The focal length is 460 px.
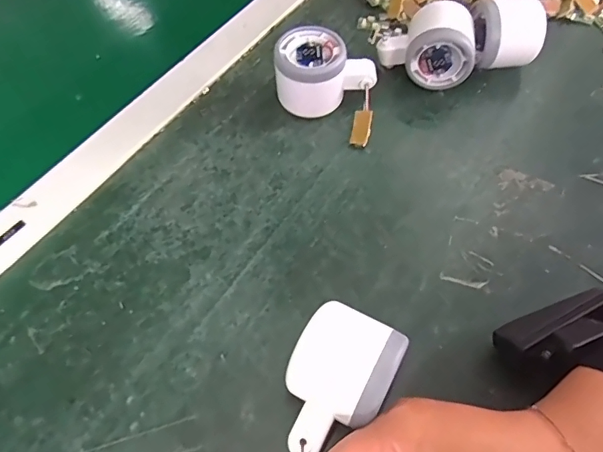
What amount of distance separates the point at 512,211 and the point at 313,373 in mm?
203

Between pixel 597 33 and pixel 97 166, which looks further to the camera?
pixel 597 33

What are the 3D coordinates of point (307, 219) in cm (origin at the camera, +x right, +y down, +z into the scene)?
(0.5, -0.5, 35.7)

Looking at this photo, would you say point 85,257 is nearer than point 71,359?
No

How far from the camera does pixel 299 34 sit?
0.387 metres

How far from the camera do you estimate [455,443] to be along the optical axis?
0.211 metres

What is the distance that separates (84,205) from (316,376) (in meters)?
0.226

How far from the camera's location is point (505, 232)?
0.344 meters

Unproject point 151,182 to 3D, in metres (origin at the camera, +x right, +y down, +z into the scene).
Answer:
(-0.118, -0.035, 0.376)

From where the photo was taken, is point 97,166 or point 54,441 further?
point 97,166

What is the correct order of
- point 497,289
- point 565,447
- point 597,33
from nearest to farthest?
point 565,447, point 497,289, point 597,33

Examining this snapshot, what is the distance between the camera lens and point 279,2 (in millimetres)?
487

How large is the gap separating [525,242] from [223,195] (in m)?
0.234

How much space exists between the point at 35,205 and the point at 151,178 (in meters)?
0.086

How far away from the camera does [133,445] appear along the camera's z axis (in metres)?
0.281

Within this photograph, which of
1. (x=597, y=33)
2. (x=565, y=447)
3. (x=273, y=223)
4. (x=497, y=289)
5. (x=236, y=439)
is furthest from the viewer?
(x=597, y=33)

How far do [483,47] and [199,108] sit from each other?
0.258 m

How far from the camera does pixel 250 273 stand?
336 millimetres

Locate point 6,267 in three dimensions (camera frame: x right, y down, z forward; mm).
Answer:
(-209, 30, 342)

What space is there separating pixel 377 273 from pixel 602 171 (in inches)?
8.15

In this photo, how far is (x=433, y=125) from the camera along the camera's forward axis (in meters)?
0.405

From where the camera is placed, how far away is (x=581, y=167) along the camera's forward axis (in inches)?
14.50

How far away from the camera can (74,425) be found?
286 mm
